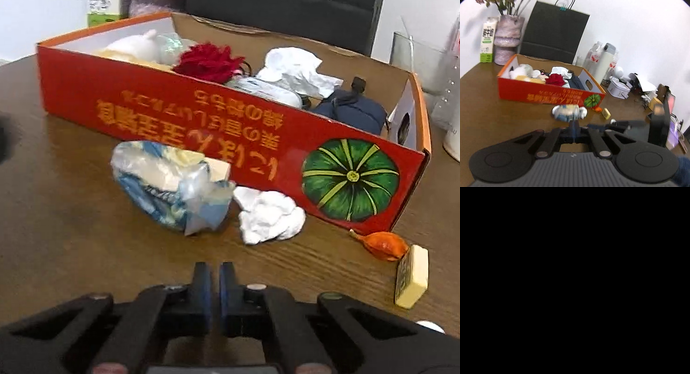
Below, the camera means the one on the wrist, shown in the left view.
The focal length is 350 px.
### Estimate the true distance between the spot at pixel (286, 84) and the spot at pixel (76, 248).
250 millimeters.

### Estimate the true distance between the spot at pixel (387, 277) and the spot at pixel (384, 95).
253 millimeters.

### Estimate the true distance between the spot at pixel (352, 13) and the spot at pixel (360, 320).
373 millimeters.

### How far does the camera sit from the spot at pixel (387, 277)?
188 millimeters.

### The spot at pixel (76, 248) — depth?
179 millimeters.

